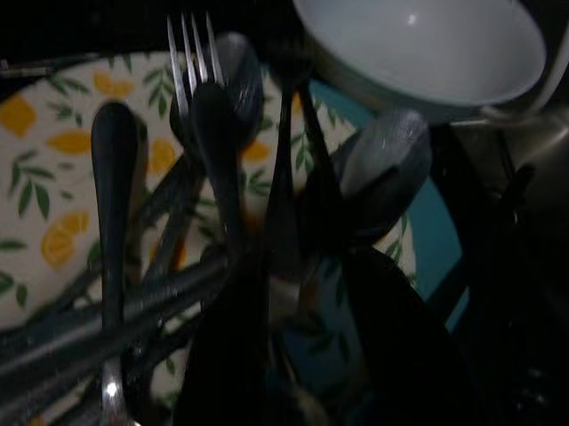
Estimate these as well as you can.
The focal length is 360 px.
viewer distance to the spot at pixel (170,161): 0.162m
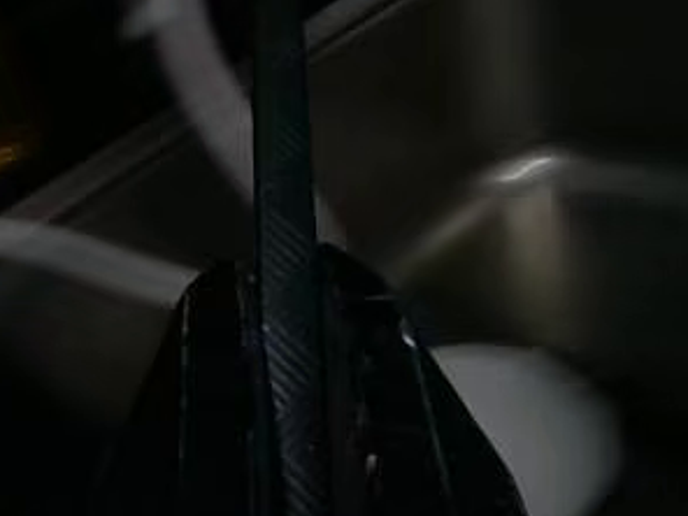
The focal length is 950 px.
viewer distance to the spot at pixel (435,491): 0.073m
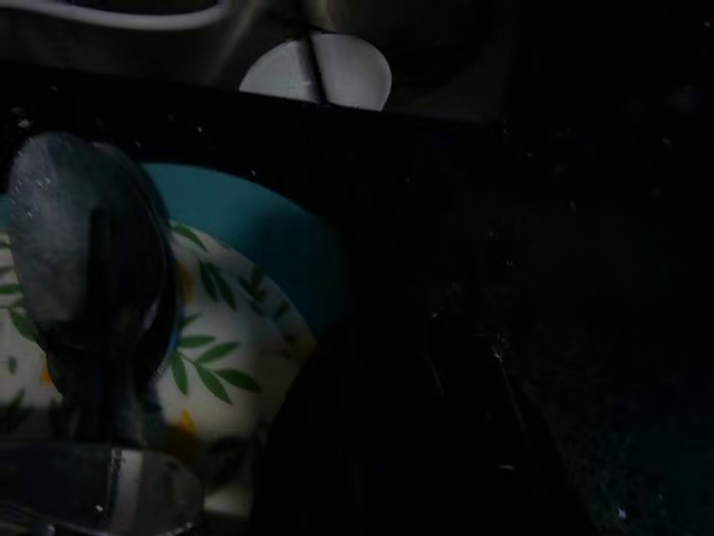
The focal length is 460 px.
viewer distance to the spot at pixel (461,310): 0.144m
